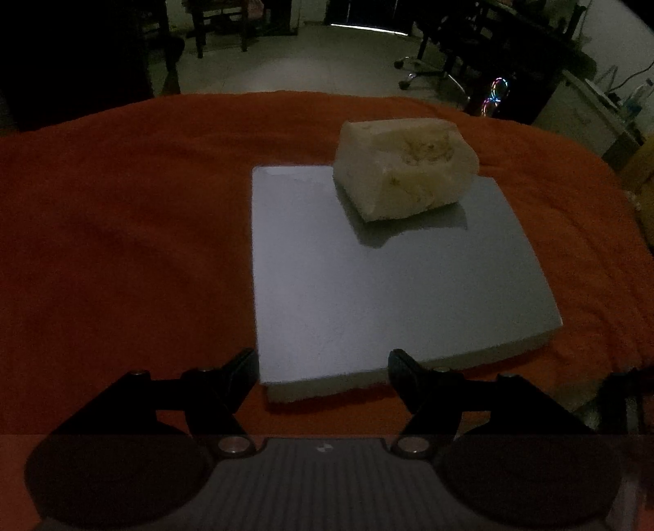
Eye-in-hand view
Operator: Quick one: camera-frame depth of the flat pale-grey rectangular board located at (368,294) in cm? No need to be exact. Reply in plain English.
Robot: Measured from the camera, the flat pale-grey rectangular board located at (368,294) is 28 centimeters away.
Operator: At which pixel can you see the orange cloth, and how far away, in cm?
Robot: (123,229), 32 centimeters
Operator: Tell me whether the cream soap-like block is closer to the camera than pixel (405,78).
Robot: Yes.
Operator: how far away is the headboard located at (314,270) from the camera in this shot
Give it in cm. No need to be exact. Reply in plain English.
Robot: I'd need a view that shows the headboard, and this one doesn't.
